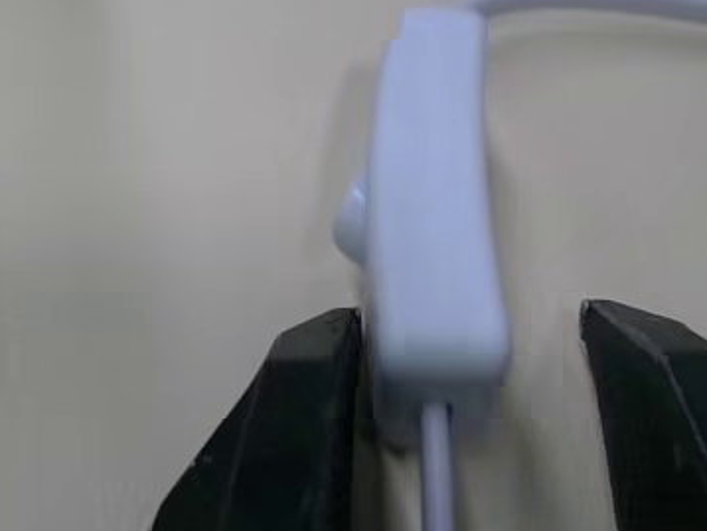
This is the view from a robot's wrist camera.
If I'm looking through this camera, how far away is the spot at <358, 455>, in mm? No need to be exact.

About 92 millimeters.

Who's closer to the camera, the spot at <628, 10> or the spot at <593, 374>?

The spot at <593, 374>.

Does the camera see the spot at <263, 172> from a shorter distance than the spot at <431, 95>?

No.

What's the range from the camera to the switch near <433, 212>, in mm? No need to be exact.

About 91 millimeters.

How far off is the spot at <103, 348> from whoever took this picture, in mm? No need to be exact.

About 107 millimeters.

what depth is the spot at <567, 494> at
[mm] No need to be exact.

About 95 millimeters.

